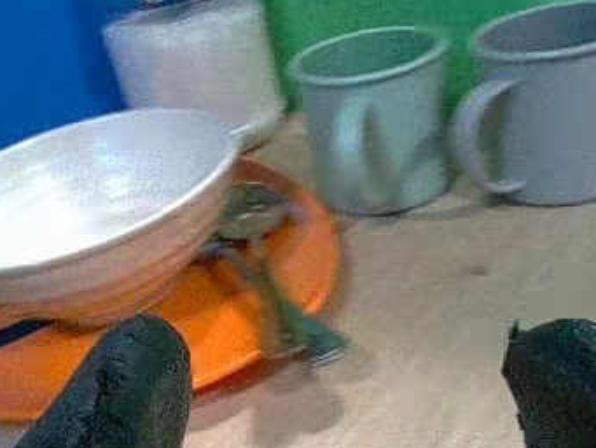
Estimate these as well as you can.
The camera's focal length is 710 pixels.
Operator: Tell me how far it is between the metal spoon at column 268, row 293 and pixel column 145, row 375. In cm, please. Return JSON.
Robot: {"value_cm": 22.7}
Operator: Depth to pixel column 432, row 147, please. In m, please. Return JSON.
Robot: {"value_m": 0.374}
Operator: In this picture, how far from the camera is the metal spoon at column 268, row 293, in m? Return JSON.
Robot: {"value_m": 0.309}
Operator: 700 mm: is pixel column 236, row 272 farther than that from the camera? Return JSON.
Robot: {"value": false}
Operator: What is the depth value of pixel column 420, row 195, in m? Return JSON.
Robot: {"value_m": 0.384}
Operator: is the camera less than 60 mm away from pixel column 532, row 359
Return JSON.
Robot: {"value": false}
